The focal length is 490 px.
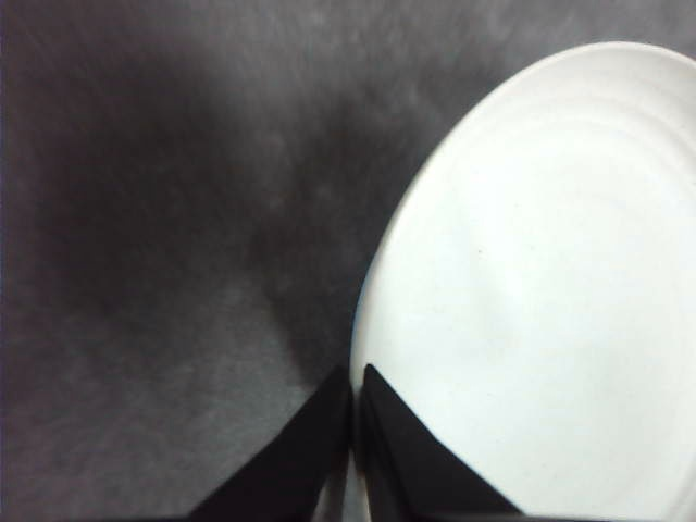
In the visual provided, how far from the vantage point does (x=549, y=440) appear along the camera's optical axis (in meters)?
0.157

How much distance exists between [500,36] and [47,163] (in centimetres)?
23.1

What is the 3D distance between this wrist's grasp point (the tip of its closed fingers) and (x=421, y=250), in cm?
3.9

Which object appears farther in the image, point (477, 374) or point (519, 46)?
point (519, 46)

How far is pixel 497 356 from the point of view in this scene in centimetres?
14.8

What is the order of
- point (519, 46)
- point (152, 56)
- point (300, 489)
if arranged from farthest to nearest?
1. point (519, 46)
2. point (152, 56)
3. point (300, 489)

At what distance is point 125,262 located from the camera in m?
0.187

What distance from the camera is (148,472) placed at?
177 millimetres

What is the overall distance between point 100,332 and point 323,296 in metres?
0.085

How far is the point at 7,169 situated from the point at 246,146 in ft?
0.284

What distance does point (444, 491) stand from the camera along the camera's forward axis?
0.072 m

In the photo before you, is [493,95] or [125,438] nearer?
[493,95]

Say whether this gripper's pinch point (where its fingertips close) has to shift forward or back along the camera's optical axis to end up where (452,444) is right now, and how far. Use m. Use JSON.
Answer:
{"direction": "forward", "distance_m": 0.019}

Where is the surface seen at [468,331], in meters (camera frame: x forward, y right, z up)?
(0.144, 0.033, -0.020)

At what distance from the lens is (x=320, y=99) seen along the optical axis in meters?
0.227

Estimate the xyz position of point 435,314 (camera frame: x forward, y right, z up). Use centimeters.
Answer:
(13.9, 2.2, -1.5)

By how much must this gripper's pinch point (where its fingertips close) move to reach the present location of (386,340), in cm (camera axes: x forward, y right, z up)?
(1.1, 0.7, 0.8)

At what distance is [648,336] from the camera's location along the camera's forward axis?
17.5cm

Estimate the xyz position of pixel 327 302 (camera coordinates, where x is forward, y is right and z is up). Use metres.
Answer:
(0.212, -0.012, -0.018)

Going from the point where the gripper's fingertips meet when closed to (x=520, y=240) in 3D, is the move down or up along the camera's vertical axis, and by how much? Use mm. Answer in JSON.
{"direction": "up", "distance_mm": 36}

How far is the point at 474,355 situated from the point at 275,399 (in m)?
0.089

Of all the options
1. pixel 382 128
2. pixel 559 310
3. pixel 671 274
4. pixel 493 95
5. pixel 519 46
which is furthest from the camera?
pixel 519 46

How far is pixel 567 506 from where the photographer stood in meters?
0.159

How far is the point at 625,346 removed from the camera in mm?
170

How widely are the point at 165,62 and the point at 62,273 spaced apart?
0.309 feet

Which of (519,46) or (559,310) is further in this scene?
(519,46)

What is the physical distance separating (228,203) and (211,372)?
2.67 inches
